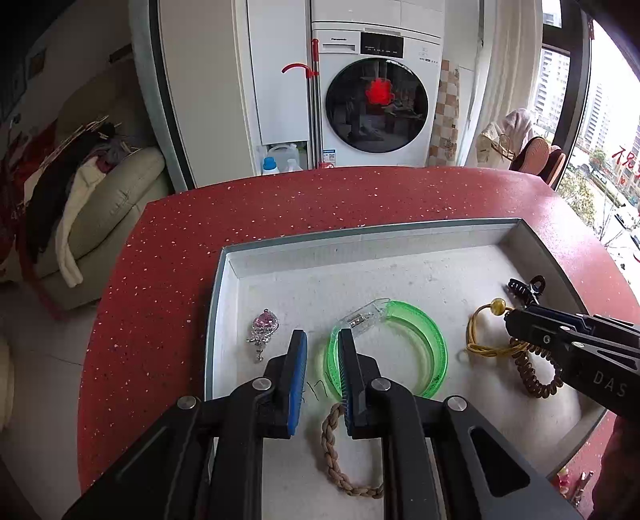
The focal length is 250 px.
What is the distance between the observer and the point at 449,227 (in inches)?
7.51

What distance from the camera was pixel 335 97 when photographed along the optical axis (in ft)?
2.857

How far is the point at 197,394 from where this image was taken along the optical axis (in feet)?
0.448

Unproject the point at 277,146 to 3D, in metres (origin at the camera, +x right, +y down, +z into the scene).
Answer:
(-0.225, -0.629, 1.088)

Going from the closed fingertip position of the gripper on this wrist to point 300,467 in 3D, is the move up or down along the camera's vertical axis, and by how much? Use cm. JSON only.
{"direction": "down", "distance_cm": 7.2}

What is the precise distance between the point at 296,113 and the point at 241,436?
119.5 cm

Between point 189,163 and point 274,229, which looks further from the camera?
point 189,163

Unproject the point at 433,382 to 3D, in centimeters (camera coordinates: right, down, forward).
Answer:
(6.4, 6.3, 12.4)

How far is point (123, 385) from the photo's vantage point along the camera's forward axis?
5.23 inches

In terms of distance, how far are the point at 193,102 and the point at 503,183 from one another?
89.8 cm

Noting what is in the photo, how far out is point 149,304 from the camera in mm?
184

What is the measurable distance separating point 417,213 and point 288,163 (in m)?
0.974

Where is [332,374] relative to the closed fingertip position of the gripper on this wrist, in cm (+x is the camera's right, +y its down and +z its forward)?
(0.5, 2.3, 0.3)

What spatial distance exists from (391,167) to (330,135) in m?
0.849

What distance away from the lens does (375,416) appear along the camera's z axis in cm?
6.8

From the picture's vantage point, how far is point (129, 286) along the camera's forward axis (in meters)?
0.197

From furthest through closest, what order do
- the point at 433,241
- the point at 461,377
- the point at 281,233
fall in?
the point at 281,233
the point at 433,241
the point at 461,377

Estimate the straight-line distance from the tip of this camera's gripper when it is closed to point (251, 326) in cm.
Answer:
6.1

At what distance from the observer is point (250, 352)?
0.501 feet

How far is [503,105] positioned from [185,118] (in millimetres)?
1324

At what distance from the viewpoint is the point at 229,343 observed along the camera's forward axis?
147mm

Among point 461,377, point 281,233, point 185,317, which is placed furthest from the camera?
point 281,233

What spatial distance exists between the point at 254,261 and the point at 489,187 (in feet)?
1.158

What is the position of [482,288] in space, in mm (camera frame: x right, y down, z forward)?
(136, 12, 180)

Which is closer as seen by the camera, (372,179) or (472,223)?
(472,223)

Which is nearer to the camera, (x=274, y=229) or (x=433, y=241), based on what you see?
(x=433, y=241)

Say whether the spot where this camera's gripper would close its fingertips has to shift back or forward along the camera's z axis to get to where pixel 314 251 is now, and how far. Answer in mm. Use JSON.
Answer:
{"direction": "forward", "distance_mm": 55}
